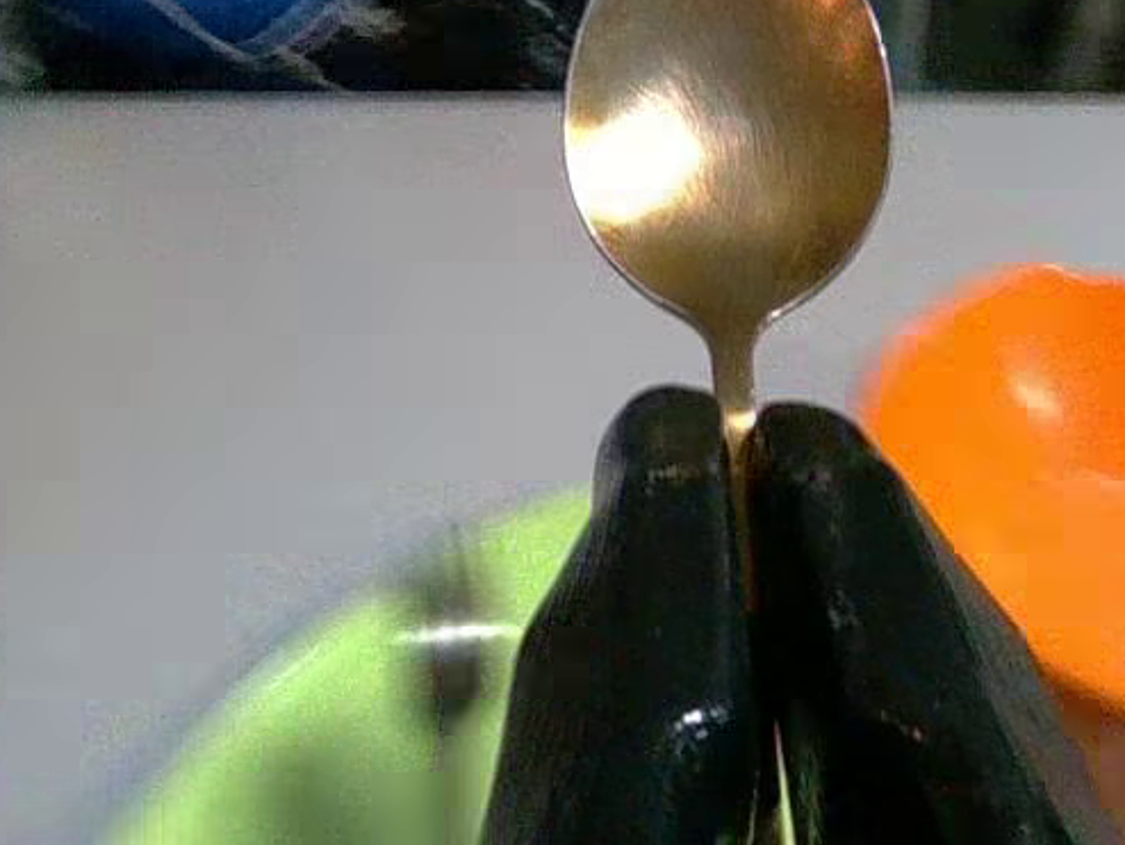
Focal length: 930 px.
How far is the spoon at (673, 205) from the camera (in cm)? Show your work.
Physical size ≈ 3.7 cm
Endpoints: (570, 172), (845, 260)
Size in the image = √((845 − 570)² + (260 − 172)²) = 289 px
Depth = focal length × physical size ÷ size in the image = 930 × 3.7 ÷ 289 = 11.9 cm
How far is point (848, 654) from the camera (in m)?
0.06
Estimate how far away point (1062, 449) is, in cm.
29.4
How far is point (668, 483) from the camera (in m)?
0.08
